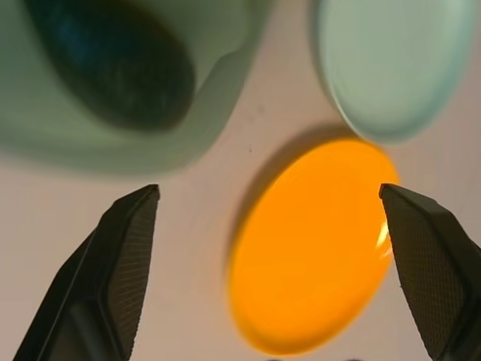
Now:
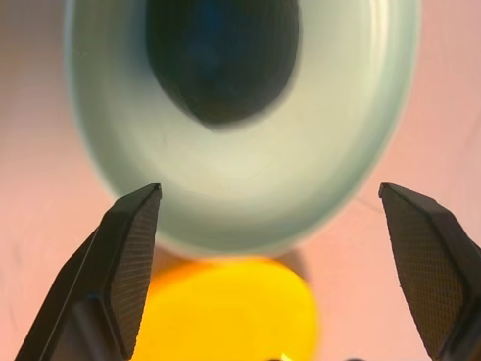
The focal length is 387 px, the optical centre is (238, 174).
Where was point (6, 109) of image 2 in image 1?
[285, 20]
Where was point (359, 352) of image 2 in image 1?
hidden
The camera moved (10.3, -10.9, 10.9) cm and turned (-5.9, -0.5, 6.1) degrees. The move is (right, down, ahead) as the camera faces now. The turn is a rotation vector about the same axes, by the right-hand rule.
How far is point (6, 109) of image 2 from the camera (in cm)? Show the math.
Match in image 1: (285, 20)
Lens distortion: small
With the camera's turn undone = (285, 20) rotated by (5.9, 0.5, -6.1) degrees = (271, -33)
Shift in x = 271 − 6 = 265 px
Pixels from centre = 271 − 238 = 33 px
Depth = (focal length × move right − pixels from centre × move ahead) / shift = (387 × 10.3 − 33 × 10.9) / 265 = (3986.1 − 359.7) / 265 = 3626.4 / 265 = 13.7 cm
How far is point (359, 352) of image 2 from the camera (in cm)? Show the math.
Match in image 1: hidden, so can't triangulate
Estimated depth ≈ 33.4 cm
